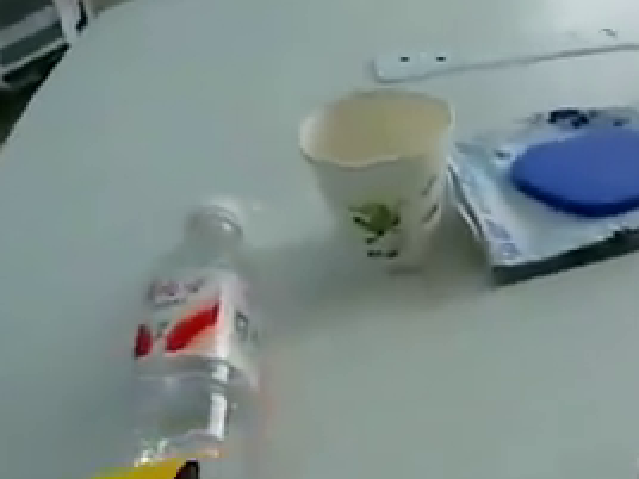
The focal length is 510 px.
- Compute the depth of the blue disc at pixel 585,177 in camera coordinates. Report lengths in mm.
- 276 mm
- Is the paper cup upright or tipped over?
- Upright
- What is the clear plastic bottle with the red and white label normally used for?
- Holding a drink
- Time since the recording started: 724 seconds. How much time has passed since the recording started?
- 724 seconds have passed since the recording started.
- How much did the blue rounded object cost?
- The photo can't tell us what the blue object cost.
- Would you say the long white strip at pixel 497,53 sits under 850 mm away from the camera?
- yes
